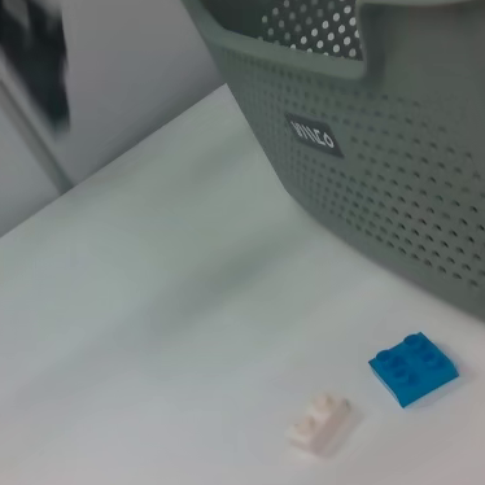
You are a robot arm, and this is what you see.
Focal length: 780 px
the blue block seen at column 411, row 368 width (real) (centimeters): 3.2
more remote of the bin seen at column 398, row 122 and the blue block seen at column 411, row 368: blue block
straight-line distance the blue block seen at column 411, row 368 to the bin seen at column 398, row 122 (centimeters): 13.0
